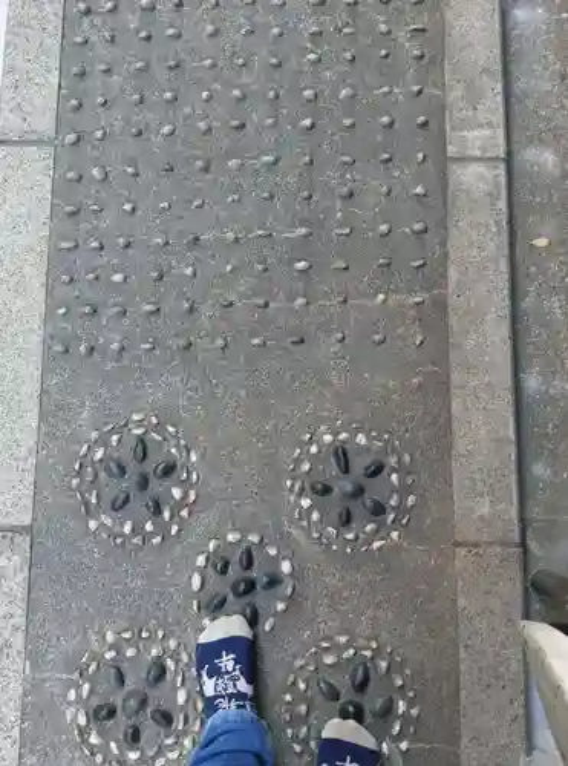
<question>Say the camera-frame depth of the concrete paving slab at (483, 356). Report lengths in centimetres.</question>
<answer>About 244.7 cm from the camera.</answer>
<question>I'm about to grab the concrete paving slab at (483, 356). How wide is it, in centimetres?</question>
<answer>Best guess: 10.2 cm.</answer>
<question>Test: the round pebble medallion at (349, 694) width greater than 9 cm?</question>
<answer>yes</answer>
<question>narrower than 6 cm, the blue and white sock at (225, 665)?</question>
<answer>no</answer>
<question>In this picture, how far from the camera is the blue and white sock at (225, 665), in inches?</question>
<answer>I'd say 91.1 in.</answer>
